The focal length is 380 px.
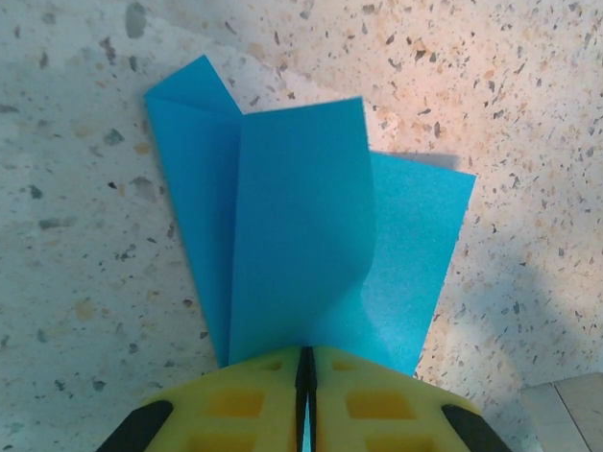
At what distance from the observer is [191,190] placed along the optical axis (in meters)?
0.071

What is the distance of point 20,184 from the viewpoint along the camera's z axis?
62 millimetres

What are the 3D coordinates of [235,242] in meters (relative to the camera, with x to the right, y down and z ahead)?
(-0.014, 0.003, 0.077)

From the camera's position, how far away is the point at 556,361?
147 mm

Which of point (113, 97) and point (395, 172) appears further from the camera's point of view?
point (395, 172)

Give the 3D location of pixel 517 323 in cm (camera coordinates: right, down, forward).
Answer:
(7.6, 3.4, 13.0)

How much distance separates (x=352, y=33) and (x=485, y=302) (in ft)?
0.299

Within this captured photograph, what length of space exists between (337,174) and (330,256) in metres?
0.019

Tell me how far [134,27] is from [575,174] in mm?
136

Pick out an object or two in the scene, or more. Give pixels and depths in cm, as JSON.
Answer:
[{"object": "counter", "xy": [532, 83], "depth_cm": 10.6}, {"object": "plane", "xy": [301, 226], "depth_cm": 8.2}]

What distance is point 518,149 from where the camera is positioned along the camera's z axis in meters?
0.110

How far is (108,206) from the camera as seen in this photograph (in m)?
0.068

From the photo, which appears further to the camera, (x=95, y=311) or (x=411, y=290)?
(x=411, y=290)

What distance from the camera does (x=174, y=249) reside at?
0.075 m

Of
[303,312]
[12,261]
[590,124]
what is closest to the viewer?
[12,261]

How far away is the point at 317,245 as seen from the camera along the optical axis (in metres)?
0.084

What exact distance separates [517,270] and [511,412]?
0.061 metres

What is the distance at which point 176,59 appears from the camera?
6.7cm
